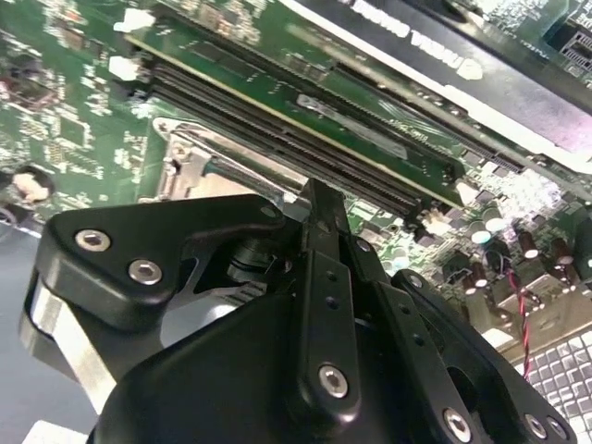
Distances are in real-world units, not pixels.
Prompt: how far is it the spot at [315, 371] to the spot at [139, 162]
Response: About 0.168 meters apart.

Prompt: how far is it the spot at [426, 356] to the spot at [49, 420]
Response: About 0.199 meters apart.

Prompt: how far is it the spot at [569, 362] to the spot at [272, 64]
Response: About 0.259 meters apart.

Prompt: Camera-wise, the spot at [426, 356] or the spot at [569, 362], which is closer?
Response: The spot at [426, 356] is closest.

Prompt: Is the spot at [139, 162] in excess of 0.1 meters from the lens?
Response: yes

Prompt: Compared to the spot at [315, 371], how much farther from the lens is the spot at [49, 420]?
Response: That's about 0.120 meters.

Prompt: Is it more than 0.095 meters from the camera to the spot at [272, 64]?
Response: yes

